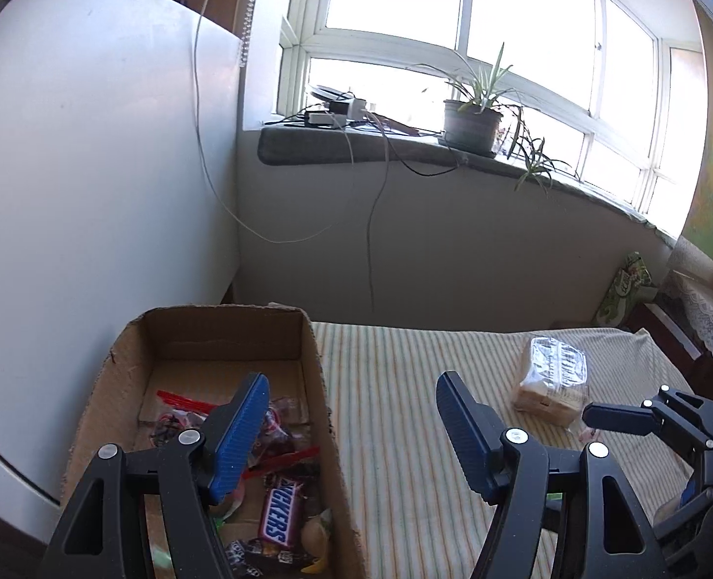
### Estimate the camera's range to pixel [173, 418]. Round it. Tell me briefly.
Roughly 17 cm.

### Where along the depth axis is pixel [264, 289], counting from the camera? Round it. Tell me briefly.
Estimated at 71 cm.

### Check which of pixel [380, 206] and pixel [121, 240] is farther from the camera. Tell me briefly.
The more distant is pixel [380, 206].

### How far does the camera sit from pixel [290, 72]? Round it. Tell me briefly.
Around 100 cm.

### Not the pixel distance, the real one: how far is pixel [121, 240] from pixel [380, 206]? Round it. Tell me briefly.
Looks like 49 cm.

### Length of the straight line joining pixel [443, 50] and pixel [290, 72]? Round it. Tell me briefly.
They're about 68 cm apart.

